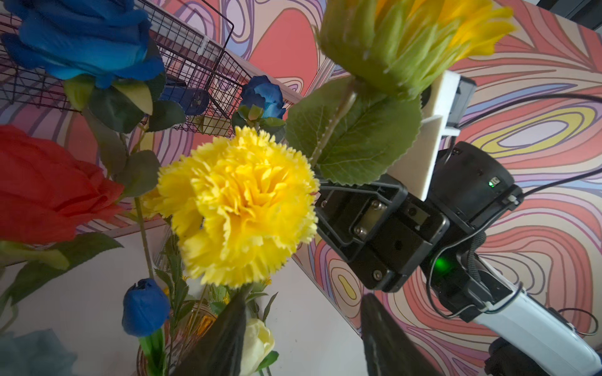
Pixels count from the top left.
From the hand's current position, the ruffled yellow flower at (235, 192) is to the left.
